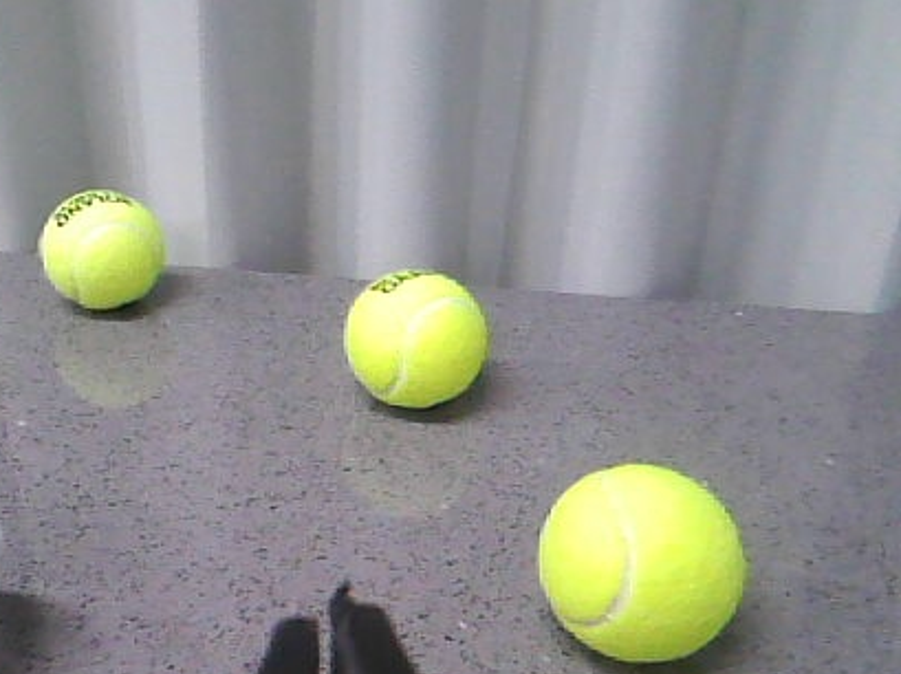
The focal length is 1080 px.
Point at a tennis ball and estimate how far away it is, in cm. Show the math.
Position in the image: (639, 542)
Edge pixels: (598, 650), (684, 477)
Size in pixels = √((684 − 598)² + (650 − 477)²) = 193 px
Actual size ≈ 6.4 cm
Distance = focal length × actual size ÷ size in pixels = 1080 × 6.4 ÷ 193 = 35.8 cm
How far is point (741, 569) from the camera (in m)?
0.35
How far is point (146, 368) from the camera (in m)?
0.56
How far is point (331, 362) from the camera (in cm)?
57.3
